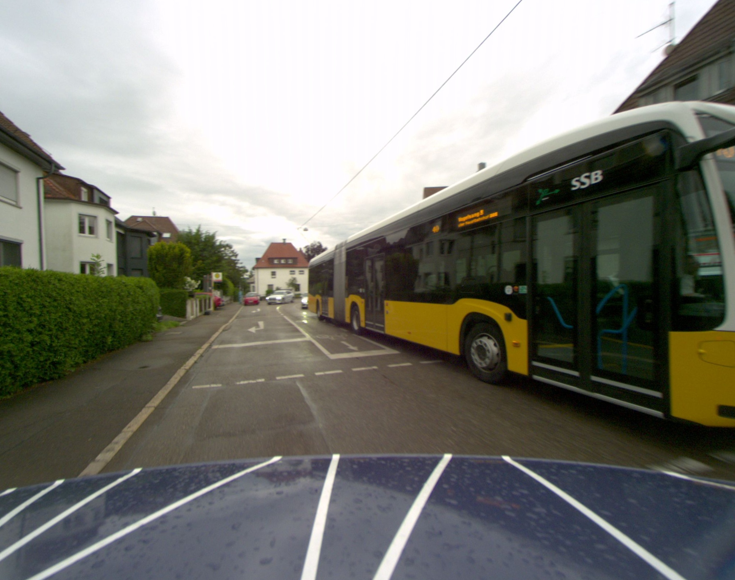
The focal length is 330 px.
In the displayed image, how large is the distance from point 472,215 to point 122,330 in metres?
8.80

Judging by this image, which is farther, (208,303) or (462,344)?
(208,303)

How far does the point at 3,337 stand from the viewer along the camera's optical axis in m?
4.24

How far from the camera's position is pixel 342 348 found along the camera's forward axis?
30.1 feet

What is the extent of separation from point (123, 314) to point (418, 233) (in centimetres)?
859

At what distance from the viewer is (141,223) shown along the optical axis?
129 feet

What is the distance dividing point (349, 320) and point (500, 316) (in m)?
7.09

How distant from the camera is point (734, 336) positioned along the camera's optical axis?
3.20 metres

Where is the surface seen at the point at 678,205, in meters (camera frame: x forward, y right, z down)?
(2.93, 2.49, -0.69)

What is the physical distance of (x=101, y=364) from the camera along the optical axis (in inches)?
287

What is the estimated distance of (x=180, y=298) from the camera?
18.4 m

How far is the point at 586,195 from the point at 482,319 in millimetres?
2029

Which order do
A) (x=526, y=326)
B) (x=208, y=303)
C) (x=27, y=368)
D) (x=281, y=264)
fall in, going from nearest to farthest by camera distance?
(x=526, y=326)
(x=27, y=368)
(x=208, y=303)
(x=281, y=264)

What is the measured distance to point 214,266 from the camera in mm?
37788

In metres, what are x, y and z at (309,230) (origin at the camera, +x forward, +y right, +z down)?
(29.06, -5.36, -5.29)

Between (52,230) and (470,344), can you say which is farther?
(52,230)

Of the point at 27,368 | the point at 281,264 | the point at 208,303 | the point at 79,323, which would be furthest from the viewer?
the point at 281,264

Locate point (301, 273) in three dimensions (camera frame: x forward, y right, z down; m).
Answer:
(70.87, -14.82, -3.57)

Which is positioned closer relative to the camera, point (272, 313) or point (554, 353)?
point (554, 353)

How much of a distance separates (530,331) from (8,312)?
7.20 meters

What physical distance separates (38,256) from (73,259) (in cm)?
712

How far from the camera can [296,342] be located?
10387 millimetres

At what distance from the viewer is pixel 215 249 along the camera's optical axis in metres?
38.6
